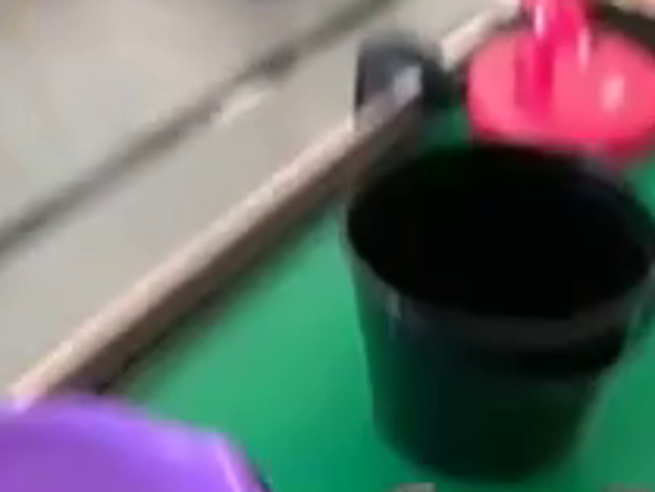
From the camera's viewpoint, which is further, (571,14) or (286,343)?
(571,14)

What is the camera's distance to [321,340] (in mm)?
555

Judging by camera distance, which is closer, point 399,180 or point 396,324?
point 396,324

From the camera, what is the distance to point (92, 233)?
6.665ft

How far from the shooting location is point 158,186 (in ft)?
7.066

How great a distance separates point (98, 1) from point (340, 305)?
2408 millimetres

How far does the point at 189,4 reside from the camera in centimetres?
280.3

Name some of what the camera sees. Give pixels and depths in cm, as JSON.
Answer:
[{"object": "red lamp", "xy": [565, 86], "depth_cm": 70.8}, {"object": "black cup", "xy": [499, 296], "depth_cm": 53.8}]

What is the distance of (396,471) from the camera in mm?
481

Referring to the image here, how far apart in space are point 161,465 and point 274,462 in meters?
0.173

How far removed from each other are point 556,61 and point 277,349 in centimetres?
32.3

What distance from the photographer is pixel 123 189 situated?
214.6cm

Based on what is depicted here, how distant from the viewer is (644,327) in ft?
1.376

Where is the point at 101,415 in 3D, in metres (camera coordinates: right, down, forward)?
(-0.072, 0.055, 0.335)

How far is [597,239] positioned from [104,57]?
2.231m

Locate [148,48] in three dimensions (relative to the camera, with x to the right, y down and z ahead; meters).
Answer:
(-0.430, -0.478, 2.617)

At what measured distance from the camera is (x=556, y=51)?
69.3 cm

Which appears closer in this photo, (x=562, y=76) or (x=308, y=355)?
(x=308, y=355)
